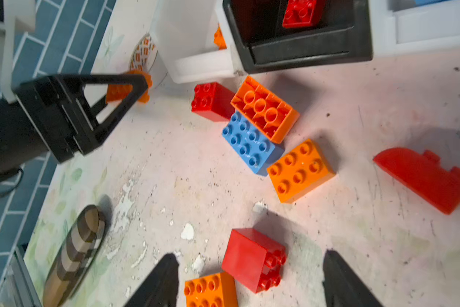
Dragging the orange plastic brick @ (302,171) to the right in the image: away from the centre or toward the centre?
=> Away from the centre.
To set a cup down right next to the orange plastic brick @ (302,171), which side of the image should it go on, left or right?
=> Right.
